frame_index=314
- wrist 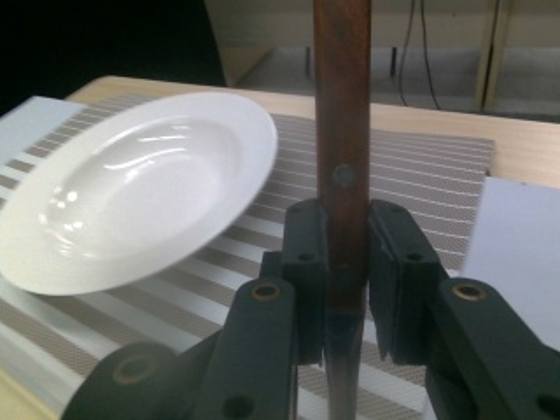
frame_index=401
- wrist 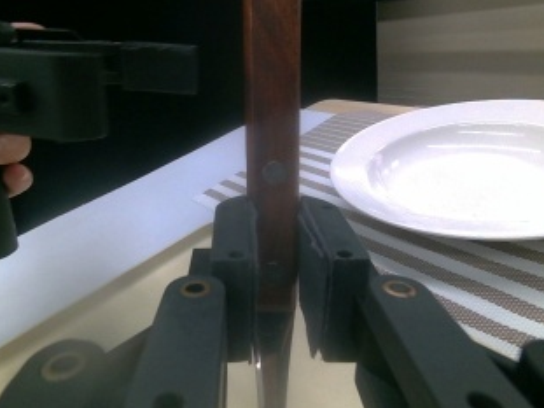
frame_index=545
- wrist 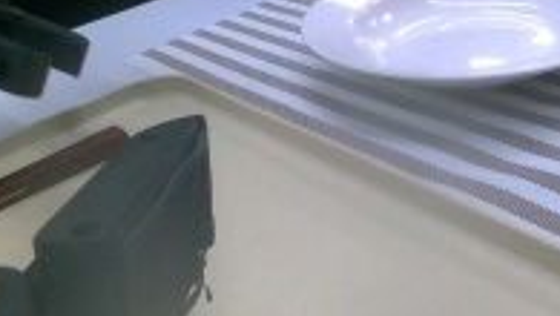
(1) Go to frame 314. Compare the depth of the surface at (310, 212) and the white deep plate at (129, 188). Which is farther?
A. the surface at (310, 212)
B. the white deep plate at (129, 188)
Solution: B.
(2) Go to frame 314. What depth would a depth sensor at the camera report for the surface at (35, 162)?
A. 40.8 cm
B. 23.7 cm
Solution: A.
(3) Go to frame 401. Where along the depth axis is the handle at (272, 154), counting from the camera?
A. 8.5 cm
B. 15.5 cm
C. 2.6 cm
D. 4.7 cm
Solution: A.
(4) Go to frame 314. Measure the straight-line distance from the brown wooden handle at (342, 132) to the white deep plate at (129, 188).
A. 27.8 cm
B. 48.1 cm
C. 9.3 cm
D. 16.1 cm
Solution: A.
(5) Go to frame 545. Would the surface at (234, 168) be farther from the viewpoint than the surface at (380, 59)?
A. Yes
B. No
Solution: B.
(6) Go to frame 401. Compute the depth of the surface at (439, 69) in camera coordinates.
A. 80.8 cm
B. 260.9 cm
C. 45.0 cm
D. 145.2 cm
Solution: D.
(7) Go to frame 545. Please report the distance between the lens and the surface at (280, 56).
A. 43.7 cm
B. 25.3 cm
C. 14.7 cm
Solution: A.
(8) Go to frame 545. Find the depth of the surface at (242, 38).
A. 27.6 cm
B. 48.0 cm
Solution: B.
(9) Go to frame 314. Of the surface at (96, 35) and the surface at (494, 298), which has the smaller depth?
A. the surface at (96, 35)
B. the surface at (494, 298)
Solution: B.
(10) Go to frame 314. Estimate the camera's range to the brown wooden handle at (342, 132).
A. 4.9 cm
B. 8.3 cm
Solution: B.
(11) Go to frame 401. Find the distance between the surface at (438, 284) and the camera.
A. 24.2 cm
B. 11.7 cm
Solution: A.
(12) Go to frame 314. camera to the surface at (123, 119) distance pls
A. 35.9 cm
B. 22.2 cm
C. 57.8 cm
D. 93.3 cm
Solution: A.
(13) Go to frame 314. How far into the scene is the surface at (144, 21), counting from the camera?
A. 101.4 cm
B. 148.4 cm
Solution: A.
